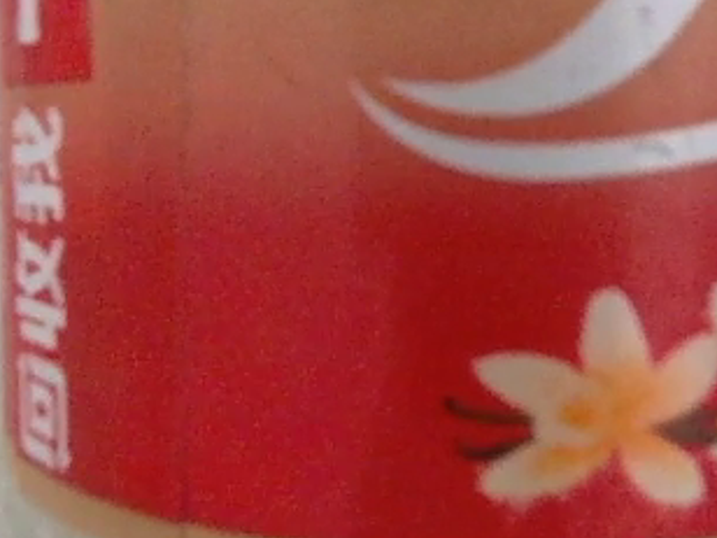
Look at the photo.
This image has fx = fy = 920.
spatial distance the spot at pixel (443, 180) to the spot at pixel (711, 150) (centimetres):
2
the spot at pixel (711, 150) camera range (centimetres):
6
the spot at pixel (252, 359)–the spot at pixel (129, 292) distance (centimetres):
1
